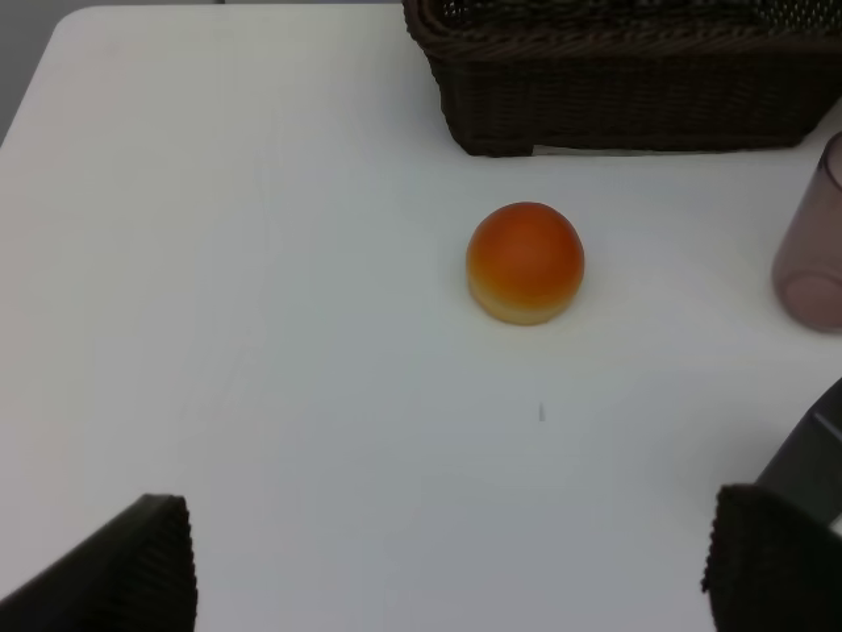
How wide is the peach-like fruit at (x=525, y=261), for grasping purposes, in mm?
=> 64 millimetres
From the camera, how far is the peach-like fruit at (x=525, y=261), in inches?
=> 16.7 inches
